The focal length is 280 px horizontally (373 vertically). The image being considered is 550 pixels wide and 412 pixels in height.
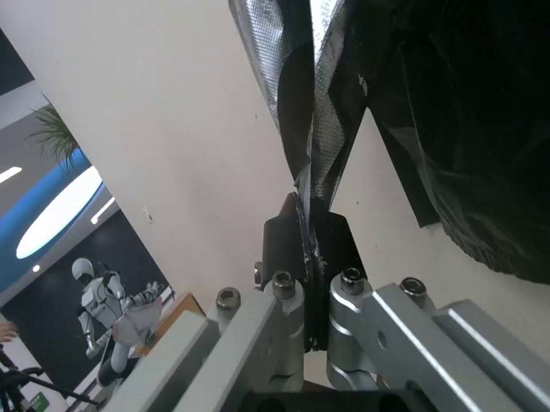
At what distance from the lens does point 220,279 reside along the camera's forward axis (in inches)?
42.06

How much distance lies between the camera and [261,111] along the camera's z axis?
0.517m

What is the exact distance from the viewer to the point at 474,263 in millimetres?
373

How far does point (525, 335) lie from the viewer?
36.9 centimetres
